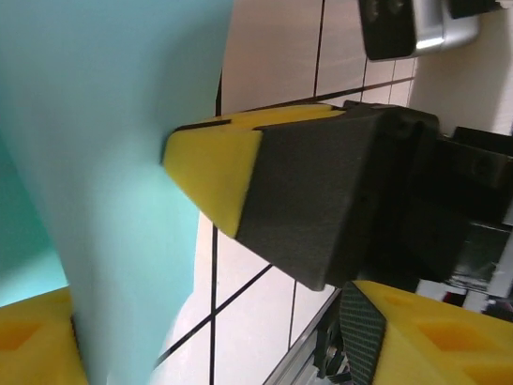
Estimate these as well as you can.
**How much further along its pointing direction must the tool tip go to reach the level of the light-blue paper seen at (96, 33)? A rough figure will do. Use a full sentence.**
The axial distance from the jaws to the light-blue paper is 40 mm.

**how far left-right is the light-blue paper relative to the hand
A rough figure will do. Use a full sentence.**
The TCP must translate sideways to align with the light-blue paper, by 38 mm to the left.

